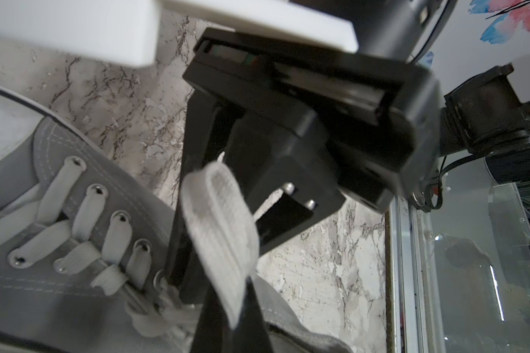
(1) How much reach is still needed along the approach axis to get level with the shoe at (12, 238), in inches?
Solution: roughly 0.6 in
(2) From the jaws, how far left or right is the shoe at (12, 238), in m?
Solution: 0.087 m left
